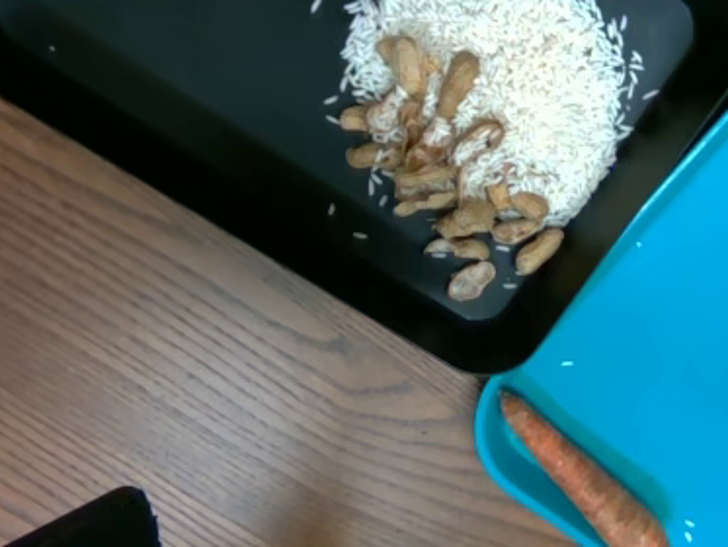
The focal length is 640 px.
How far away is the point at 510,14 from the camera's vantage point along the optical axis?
0.834 ft

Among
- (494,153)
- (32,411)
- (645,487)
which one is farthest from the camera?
(32,411)

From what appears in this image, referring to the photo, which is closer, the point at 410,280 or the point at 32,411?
the point at 410,280

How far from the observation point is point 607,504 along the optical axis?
289mm

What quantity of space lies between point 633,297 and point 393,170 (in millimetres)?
127

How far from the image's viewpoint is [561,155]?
0.262 meters

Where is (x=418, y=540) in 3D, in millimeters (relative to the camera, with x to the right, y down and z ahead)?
(30, 143, 334)

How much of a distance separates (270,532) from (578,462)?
16.7 cm

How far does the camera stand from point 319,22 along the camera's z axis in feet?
0.879

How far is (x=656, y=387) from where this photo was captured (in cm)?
29.5

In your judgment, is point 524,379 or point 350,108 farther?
point 524,379

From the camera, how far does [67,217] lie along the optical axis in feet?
1.003

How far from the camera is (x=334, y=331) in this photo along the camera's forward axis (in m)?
0.307

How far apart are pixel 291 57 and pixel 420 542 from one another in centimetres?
24.8

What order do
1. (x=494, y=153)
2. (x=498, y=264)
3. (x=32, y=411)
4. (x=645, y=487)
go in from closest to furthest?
(x=494, y=153) < (x=498, y=264) < (x=645, y=487) < (x=32, y=411)

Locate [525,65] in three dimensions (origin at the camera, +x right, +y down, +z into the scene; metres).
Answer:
(0.066, -0.085, 0.255)

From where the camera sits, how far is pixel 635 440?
30.3cm

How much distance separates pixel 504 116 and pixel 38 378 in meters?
0.253

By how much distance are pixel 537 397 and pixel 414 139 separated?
13.8 centimetres

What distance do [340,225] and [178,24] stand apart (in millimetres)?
104

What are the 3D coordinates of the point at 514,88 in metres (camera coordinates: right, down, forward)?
(0.062, -0.075, 0.256)

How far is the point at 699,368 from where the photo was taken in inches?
11.40

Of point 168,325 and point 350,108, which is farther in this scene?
point 168,325
